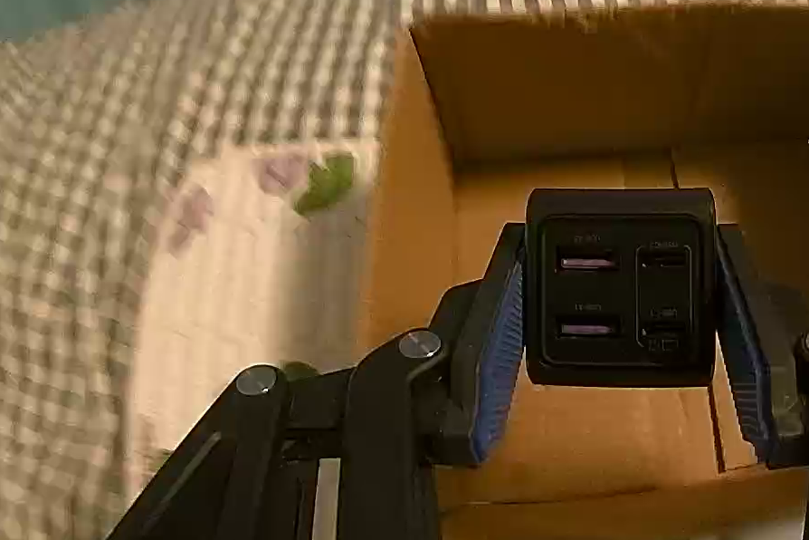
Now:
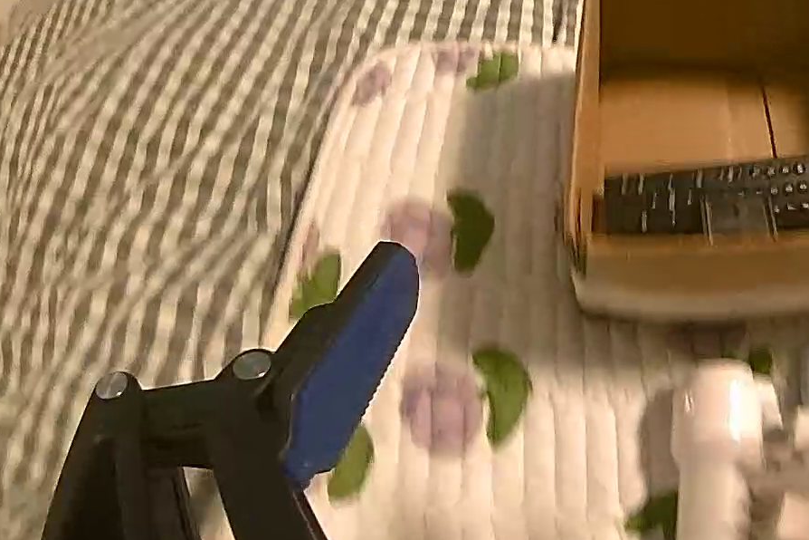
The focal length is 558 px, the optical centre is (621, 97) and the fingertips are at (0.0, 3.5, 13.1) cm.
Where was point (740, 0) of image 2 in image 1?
[634, 71]
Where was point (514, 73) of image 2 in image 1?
[350, 185]
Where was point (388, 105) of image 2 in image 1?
[210, 246]
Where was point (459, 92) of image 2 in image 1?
[287, 219]
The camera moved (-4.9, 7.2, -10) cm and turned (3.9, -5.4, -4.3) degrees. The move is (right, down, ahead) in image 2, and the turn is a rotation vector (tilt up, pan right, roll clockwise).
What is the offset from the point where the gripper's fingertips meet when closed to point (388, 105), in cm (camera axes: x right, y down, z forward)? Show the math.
In image 1: (210, 246)
Lens distortion: too large to triangulate
Depth by eye ≈ 33.9 cm
Right of the camera ≈ -15.0 cm
Down from the camera ≈ 0.5 cm
From the fingertips = (right, down, depth) − fingertips = (-15.0, 0.5, 33.9) − (0.0, 3.5, 13.1) = (-15.0, -3.0, 20.8) cm
If I closed now, would that point be between the fingertips? no
